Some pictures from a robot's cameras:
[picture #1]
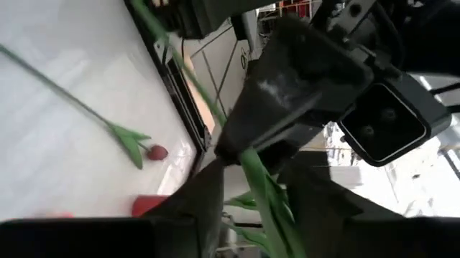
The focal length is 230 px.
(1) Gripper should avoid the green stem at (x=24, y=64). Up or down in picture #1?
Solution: down
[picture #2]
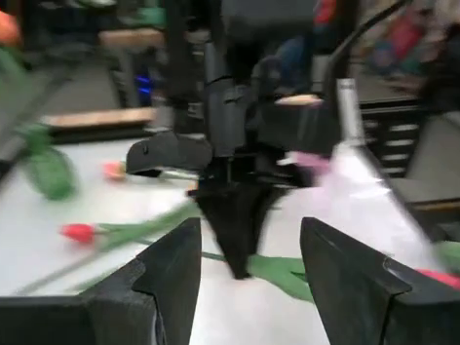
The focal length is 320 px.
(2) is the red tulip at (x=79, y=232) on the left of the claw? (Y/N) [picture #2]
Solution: Y
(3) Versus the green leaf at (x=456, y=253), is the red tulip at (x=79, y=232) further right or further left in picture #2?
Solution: left
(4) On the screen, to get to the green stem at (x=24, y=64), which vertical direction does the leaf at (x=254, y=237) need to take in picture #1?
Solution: up
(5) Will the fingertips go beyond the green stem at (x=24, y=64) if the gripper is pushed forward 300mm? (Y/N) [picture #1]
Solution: Y
